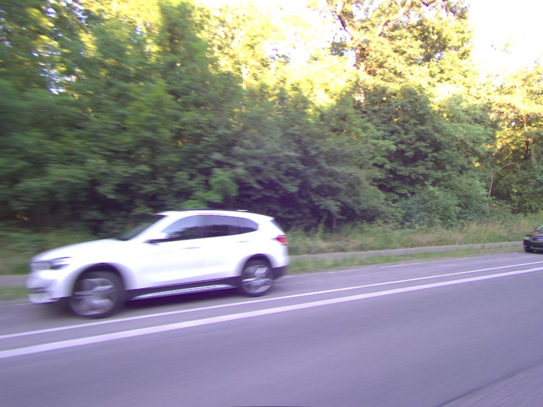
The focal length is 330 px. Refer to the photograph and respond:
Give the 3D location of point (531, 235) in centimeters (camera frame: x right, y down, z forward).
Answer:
(1111, 130, 1423)

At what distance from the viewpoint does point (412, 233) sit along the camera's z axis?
1756 cm

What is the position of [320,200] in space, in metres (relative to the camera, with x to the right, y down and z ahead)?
(2.24, -0.14, 15.21)

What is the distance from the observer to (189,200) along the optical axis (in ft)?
39.8

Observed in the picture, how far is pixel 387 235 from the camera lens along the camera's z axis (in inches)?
653

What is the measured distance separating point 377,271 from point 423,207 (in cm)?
1392

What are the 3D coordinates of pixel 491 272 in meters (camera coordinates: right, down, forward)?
(5.67, 1.71, 8.57)

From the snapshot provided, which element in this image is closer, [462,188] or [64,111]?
[64,111]

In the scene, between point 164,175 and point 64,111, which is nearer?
point 64,111

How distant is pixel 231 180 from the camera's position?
1240cm

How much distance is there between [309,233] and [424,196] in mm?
9032

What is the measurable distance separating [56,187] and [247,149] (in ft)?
20.5

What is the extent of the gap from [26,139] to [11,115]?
1508 mm

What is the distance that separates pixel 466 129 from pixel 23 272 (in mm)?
24329

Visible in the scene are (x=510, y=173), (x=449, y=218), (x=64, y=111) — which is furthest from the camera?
(x=510, y=173)

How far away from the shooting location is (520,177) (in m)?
32.0

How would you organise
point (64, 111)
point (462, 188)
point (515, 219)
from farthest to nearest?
point (515, 219) > point (462, 188) > point (64, 111)

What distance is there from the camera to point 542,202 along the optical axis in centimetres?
3116

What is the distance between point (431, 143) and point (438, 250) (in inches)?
406

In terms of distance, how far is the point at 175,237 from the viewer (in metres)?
5.60

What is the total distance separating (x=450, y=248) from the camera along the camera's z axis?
50.7 feet

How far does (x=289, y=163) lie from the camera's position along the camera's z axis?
45.5 feet

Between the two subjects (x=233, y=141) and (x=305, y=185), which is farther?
(x=305, y=185)
